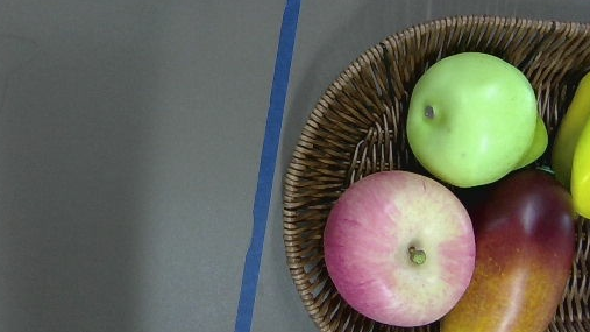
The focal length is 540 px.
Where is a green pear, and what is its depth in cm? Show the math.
Pixel: (473, 120)
Edge pixels: (472, 53), (472, 186)
Apparent size = 186 - 53 = 133 px
Physical size ≈ 7.5 cm
Distance = focal length · physical size / apparent size = 540 · 7.5 / 133 = 30.5 cm
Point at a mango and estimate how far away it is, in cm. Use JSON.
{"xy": [509, 270], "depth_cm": 29.7}
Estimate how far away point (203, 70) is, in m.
0.342
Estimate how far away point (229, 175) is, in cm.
34.7
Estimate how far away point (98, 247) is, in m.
0.342
